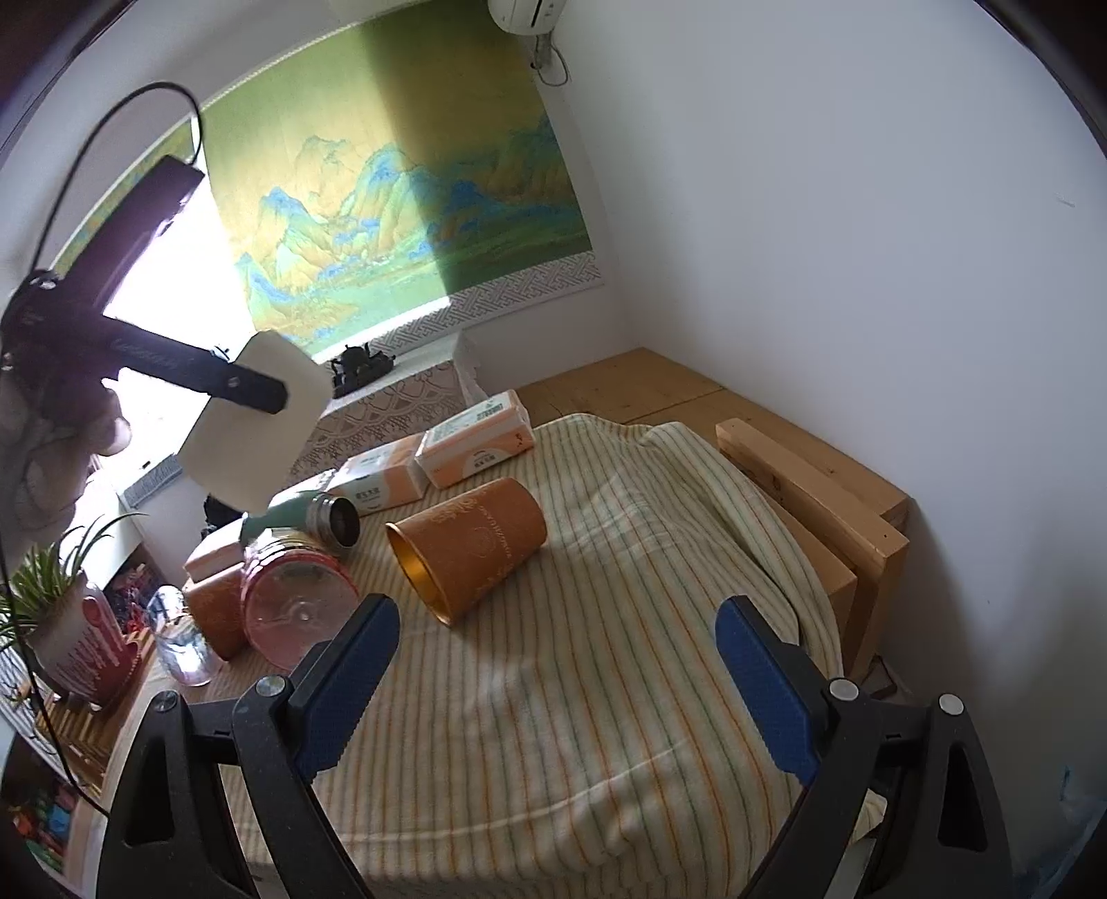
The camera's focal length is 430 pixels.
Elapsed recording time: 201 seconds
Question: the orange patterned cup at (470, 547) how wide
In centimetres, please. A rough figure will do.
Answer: 6 cm.

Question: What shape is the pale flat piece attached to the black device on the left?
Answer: Roughly square with rounded corners

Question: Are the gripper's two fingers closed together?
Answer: No, they are spread wide apart.

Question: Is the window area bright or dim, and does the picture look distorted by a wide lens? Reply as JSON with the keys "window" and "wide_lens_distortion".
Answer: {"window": "bright", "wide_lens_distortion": true}

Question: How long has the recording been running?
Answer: The recording has been running for 201 seconds.

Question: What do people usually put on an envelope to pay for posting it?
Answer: A postage stamp

